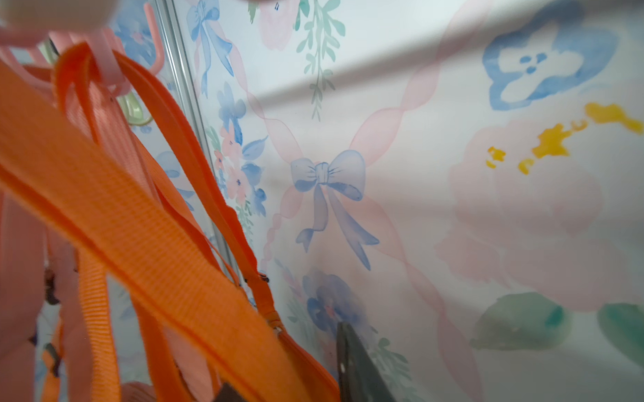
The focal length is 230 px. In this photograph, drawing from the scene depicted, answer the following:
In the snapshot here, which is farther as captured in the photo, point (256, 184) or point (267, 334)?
point (256, 184)

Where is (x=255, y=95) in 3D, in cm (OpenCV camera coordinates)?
(-11.6, -16.9, 39.4)

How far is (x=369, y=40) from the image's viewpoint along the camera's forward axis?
0.243m

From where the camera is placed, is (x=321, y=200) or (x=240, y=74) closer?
(x=321, y=200)

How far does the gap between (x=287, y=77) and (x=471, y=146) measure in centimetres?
25.1

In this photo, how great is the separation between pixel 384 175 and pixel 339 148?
0.228 ft

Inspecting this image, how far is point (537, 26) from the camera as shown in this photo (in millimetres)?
165

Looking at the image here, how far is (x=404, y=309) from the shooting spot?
0.971 feet

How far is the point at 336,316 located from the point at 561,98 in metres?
0.363

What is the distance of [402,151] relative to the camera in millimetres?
249

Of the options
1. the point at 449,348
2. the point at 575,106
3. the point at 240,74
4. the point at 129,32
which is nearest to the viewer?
the point at 575,106

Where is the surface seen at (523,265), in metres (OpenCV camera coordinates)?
(0.166, 0.050, 0.203)

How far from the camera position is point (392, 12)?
223 millimetres

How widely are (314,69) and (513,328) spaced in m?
0.331

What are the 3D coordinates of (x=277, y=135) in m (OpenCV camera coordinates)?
(-0.076, -0.101, 0.382)

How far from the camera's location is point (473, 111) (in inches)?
7.86

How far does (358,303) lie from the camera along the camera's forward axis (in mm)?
350

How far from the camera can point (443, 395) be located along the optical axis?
0.287 metres

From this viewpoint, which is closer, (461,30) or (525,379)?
(461,30)

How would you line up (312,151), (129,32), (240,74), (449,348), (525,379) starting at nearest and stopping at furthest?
(525,379) → (449,348) → (312,151) → (240,74) → (129,32)

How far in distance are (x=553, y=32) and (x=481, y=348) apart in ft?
0.829

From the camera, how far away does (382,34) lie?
0.766 ft

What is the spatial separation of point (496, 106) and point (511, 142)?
0.028 metres
